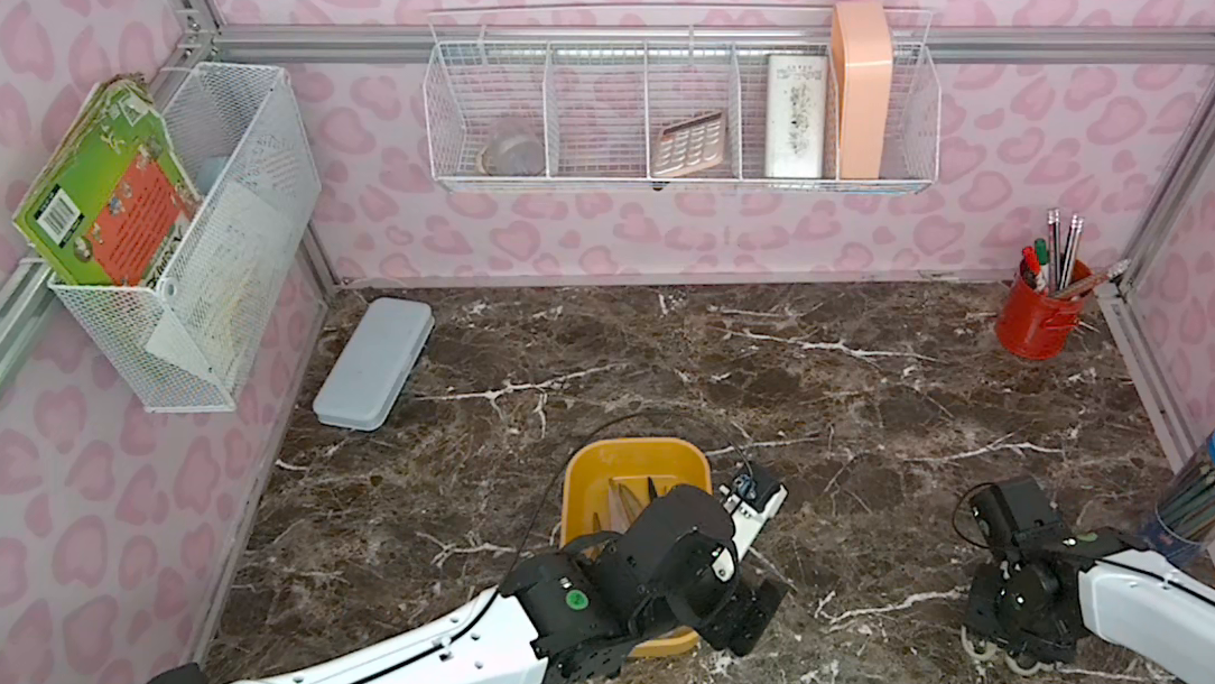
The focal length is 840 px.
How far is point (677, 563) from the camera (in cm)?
58.6
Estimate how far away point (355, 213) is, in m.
1.184
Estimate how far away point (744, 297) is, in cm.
122.1
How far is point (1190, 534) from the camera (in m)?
0.881
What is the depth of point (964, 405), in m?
1.095
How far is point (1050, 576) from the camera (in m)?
0.656
